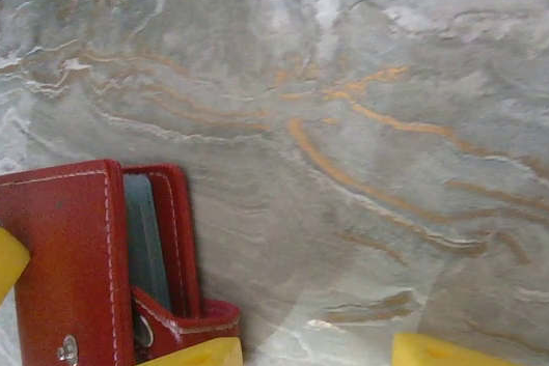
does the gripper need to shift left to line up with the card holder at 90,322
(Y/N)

Y.

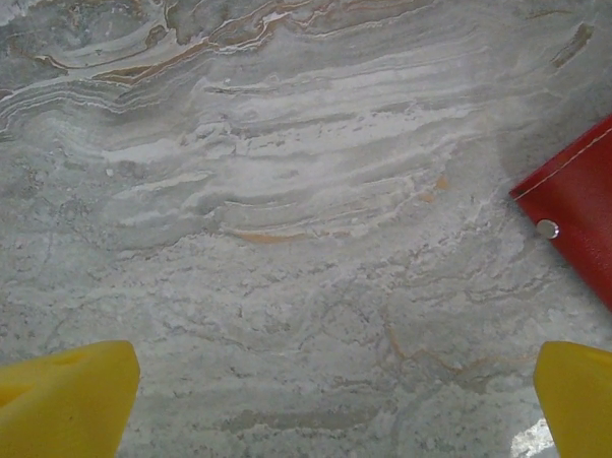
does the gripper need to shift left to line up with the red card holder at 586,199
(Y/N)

N.

